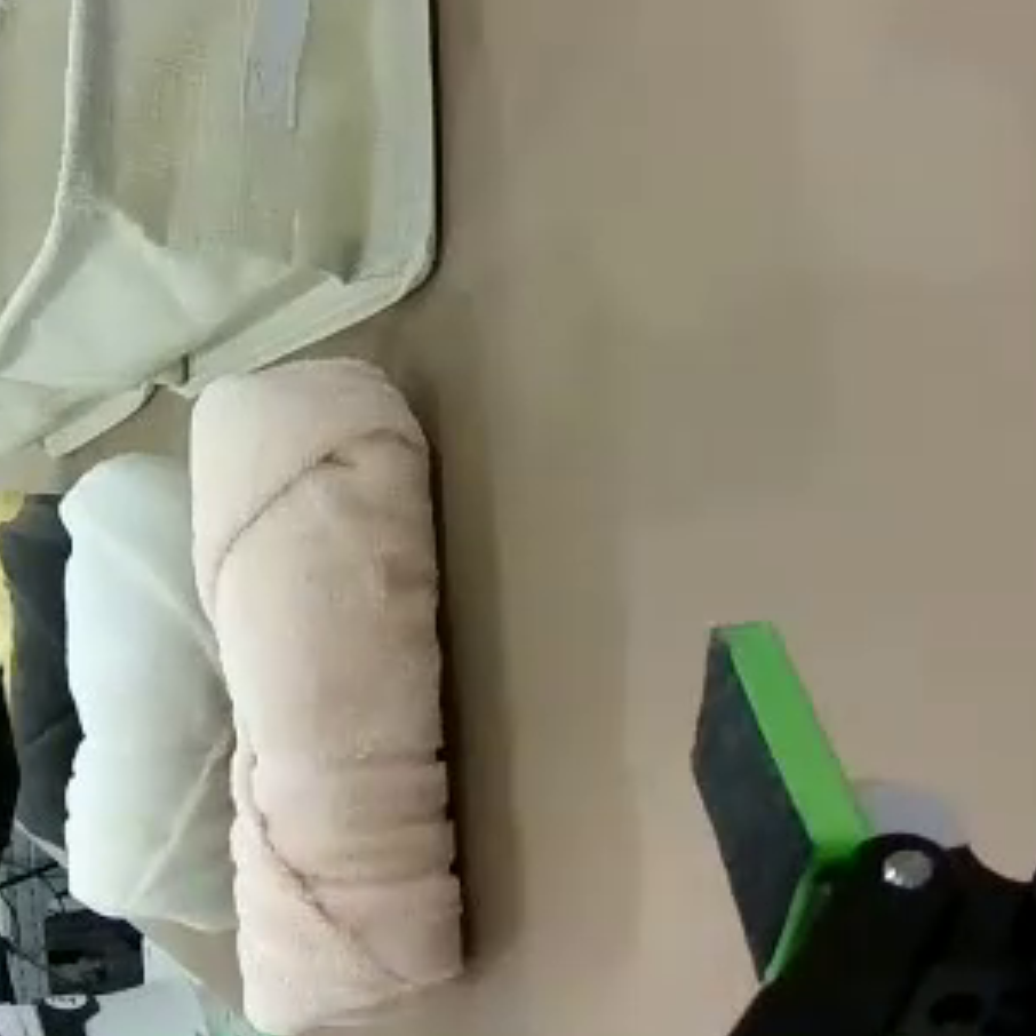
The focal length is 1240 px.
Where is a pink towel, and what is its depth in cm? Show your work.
Location: (310, 454)
Endpoints: (234, 703), (436, 687)
Span in pixels = √((436 − 234)² + (703 − 687)²) = 203 px
True span ≈ 6.4 cm
Distance from the camera = focal length × true span ÷ span in pixels = 1240 × 6.4 ÷ 203 = 39.1 cm
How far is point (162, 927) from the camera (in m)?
0.663
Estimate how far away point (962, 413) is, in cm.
23.5
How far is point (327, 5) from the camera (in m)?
0.436
